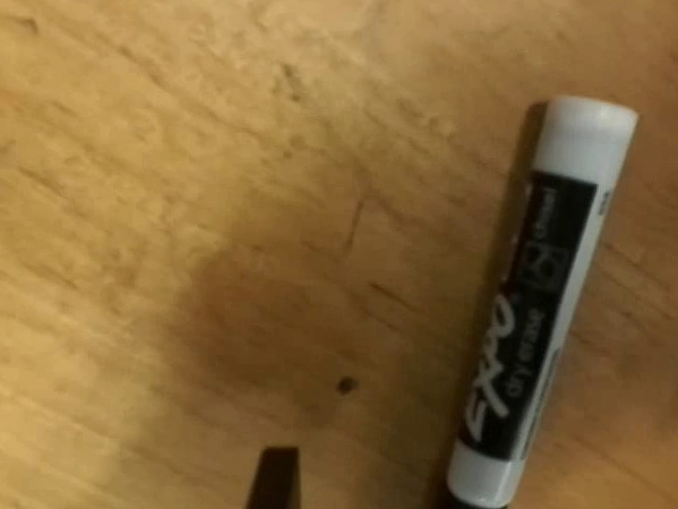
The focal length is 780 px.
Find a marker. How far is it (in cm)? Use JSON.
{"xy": [587, 126], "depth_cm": 15.8}
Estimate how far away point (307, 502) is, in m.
0.194
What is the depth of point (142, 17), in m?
0.158
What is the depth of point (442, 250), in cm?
17.9
